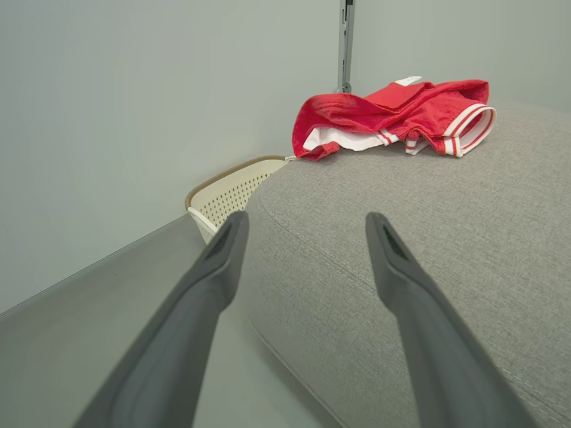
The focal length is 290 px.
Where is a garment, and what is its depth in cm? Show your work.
Pixel: (421, 114)
Edges: (295, 122), (494, 117)
Span in pixels = √((494 - 295)² + (122 - 117)²) = 199 px
Actual span ≈ 23.6 cm
Distance = focal length · actual span / span in pixels = 290 · 23.6 / 199 = 34.4 cm
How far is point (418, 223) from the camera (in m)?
0.26
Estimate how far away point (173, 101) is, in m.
0.59
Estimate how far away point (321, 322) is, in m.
0.26
